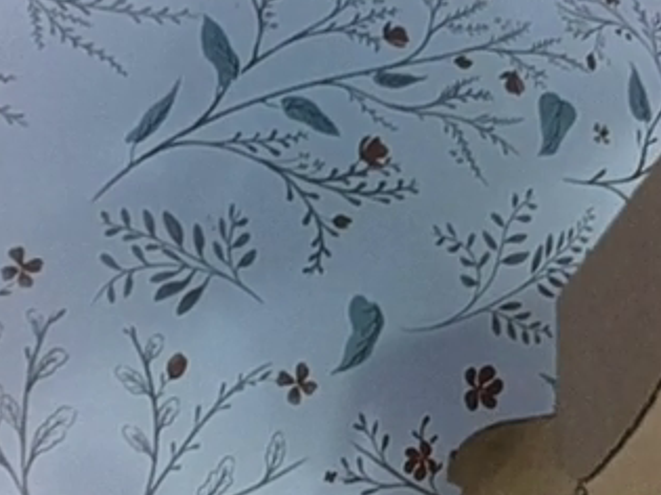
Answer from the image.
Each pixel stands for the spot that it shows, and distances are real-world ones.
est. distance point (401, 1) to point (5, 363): 20.3 cm.
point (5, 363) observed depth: 19.7 cm.
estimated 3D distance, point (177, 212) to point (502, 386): 12.9 cm.
